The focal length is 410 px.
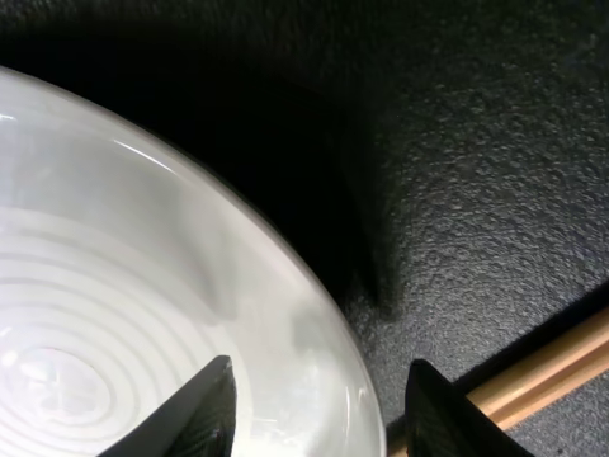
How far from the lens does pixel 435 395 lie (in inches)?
2.89

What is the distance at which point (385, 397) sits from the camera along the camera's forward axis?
0.116m

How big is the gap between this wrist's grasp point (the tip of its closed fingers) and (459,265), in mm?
43

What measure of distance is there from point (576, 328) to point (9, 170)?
0.140m

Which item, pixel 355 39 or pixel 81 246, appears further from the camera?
pixel 81 246

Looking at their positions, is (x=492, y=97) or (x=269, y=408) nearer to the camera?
(x=492, y=97)

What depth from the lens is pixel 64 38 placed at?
0.082m

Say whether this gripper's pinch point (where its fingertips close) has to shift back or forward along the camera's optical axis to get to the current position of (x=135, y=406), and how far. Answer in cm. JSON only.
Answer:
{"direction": "forward", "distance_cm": 2.7}

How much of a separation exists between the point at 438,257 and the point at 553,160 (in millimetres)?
32

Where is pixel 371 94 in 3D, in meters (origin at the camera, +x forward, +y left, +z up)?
(0.082, -0.013, 0.027)

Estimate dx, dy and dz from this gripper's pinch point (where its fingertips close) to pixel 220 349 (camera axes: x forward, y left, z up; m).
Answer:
(0.014, 0.024, 0.003)

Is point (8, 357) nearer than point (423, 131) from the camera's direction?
No

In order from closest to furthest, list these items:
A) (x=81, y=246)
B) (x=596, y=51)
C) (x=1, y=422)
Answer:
(x=596, y=51) < (x=81, y=246) < (x=1, y=422)

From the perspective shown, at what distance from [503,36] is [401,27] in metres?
0.019

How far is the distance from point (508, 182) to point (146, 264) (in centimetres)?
8.5

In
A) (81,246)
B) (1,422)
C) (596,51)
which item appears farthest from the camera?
(1,422)

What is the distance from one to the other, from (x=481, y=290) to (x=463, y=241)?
14mm

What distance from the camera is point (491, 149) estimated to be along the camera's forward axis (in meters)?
0.084

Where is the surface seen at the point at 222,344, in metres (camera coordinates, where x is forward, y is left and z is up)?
(0.108, 0.021, -0.030)

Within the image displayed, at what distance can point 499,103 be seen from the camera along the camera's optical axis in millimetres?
80

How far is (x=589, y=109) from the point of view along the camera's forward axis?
80 mm

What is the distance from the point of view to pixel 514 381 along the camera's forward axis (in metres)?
0.107

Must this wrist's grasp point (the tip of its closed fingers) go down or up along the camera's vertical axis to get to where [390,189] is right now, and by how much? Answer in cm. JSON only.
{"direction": "up", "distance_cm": 4.3}

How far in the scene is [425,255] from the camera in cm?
9.6

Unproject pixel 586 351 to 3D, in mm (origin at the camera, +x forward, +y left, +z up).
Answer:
(100, -70, -30)

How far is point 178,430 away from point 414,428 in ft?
0.161

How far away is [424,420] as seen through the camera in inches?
3.05
